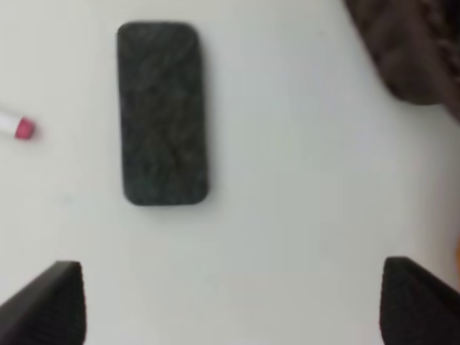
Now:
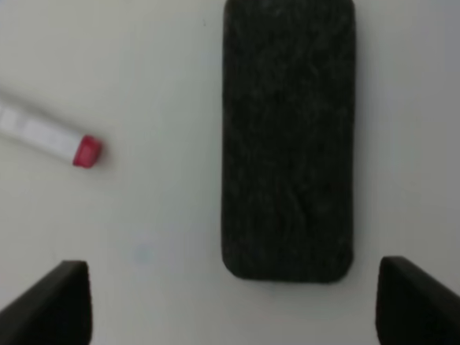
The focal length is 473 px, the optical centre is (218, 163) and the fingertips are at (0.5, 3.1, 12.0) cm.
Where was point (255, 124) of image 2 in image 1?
[140, 107]
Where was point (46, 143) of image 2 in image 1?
out of view
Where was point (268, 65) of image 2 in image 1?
[147, 70]
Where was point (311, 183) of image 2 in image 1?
[179, 142]
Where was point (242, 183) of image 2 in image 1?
[134, 144]
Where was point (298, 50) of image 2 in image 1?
[165, 60]
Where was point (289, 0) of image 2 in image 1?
[157, 30]
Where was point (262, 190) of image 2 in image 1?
[147, 147]
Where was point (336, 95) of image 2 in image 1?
[191, 87]
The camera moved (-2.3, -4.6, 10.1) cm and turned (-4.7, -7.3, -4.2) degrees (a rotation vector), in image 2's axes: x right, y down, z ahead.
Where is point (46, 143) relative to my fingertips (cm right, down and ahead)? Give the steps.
Match in image 1: out of view, so can't triangulate
Estimated depth ≈ 18.5 cm
Right of the camera = (x − centre x) × depth / focal length = (46 − 218) × 18.5 / 473 = -6.7 cm
Down from the camera = (y − centre y) × depth / focal length = (143 − 163) × 18.5 / 473 = -0.8 cm
Offset = (right, down, depth) − fingertips = (-6.7, -0.8, 18.5) − (0.5, 3.1, 12.0) = (-7.2, -3.9, 6.5) cm
Between the fingers? no
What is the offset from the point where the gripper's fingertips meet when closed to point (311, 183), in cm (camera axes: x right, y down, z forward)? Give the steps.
Match in image 1: (179, 142)
Lens distortion: small
With the camera's turn undone = (179, 142) rotated by (4.7, 7.3, 4.2) degrees = (242, 102)
Disparity in y = 102 − 183 = -81 px
Pixels from centre = 102 − 163 = -61 px
Depth = (focal length × move down − pixels from centre × move ahead) / disparity = (473 × (-4.6) − (-61) × 10.1) / (-81) = (-2175.8 − (-616.1)) / (-81) = -1559.7 / (-81) = 19.3 cm
Right of the camera = (x − centre x) × depth / focal length = (311 − 218) × 19.3 / 473 = 3.8 cm
Down from the camera = (y − centre y) × depth / focal length = (183 − 163) × 19.3 / 473 = 0.8 cm
Offset = (right, down, depth) − fingertips = (3.8, 0.8, 19.3) − (0.5, 3.1, 12.0) = (3.3, -2.3, 7.3) cm
Between the fingers? no
